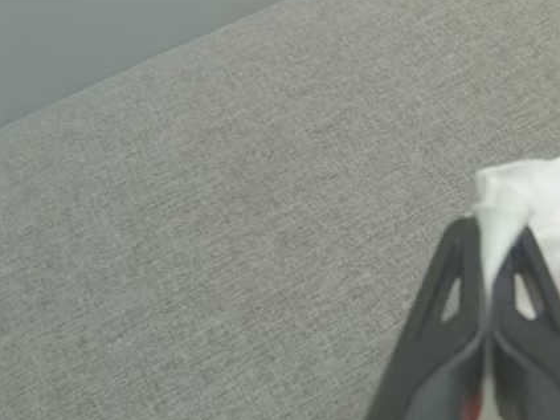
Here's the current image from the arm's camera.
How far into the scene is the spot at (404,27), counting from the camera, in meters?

Close to 0.28 meters.

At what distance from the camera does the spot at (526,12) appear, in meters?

Maybe 0.27 meters.

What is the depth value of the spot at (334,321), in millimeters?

Looks like 220 millimeters.

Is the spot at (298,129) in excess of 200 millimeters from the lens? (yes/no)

Yes

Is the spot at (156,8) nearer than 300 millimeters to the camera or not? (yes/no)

No

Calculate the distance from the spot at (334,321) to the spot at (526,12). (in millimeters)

Best guess: 163 millimeters.

